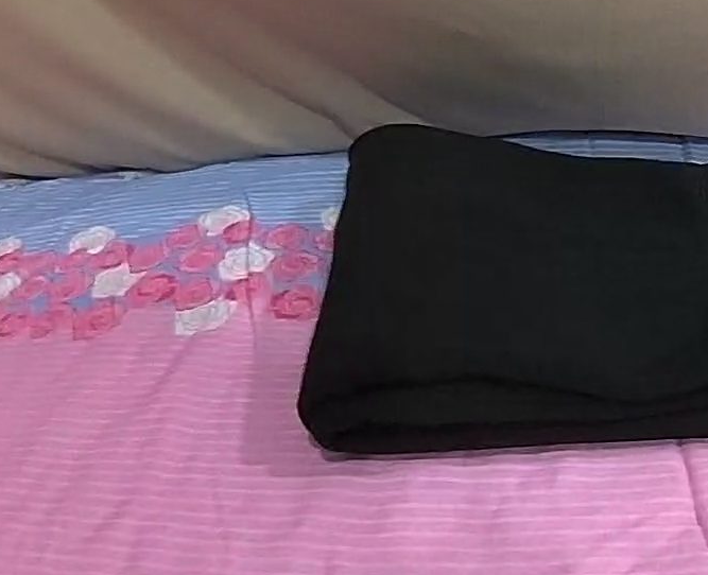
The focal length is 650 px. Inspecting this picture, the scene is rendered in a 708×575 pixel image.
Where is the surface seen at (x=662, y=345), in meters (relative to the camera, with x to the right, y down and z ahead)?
(0.120, 0.020, 0.237)

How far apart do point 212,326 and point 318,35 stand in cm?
19.7

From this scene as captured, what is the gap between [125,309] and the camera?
380 mm

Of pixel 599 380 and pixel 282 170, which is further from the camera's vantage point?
pixel 282 170

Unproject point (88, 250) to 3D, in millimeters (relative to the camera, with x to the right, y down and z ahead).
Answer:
(-191, -32, 450)

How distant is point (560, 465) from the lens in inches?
9.77

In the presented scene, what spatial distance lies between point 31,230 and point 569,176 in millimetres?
408

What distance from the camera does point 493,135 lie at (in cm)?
47.9

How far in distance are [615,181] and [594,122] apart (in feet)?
0.463

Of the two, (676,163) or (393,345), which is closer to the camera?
(393,345)

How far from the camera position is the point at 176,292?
38.8 cm

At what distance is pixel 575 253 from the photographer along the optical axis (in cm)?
27.8

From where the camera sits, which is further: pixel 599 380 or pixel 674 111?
pixel 674 111

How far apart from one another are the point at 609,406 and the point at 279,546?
136mm

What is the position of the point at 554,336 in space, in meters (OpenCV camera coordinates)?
(0.076, 0.018, 0.243)

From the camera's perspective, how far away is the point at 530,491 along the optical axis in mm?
239

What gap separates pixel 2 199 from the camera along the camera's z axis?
1.804 feet

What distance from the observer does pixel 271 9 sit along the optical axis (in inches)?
15.39

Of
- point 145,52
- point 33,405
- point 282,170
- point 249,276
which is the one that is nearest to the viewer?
point 33,405

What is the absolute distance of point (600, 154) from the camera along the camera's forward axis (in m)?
0.458

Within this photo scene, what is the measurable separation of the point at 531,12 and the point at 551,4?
0.013 metres

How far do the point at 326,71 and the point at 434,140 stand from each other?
118 mm

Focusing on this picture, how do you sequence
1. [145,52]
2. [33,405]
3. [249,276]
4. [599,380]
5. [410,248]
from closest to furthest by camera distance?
1. [599,380]
2. [410,248]
3. [33,405]
4. [249,276]
5. [145,52]
